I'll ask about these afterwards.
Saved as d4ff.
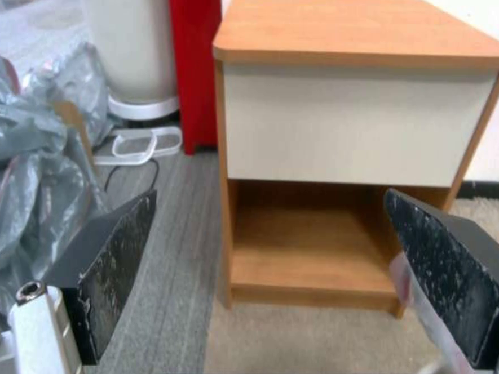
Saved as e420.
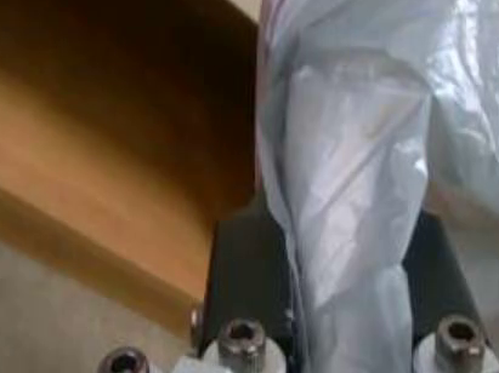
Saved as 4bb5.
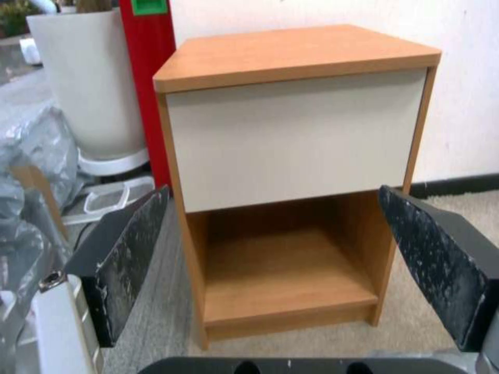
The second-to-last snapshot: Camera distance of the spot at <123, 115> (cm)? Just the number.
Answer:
55.8
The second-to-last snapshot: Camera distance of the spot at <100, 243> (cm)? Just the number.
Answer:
48.4
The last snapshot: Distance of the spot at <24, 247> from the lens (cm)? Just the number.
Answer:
56.9
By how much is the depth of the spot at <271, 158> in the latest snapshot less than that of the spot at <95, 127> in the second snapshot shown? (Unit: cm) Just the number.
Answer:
15.2
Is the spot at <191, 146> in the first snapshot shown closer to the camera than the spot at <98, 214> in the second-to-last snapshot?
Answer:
nope
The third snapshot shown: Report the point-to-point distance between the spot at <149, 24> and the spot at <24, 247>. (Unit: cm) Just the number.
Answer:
53.1
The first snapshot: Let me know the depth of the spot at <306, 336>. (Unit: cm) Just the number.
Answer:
57.8
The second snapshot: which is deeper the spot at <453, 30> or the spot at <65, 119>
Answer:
spot at <65, 119>
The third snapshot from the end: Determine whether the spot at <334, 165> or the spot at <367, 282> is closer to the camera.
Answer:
spot at <334, 165>
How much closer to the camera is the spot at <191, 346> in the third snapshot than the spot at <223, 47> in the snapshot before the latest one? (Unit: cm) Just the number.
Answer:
15.4
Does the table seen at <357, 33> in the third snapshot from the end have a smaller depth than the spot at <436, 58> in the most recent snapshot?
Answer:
nope
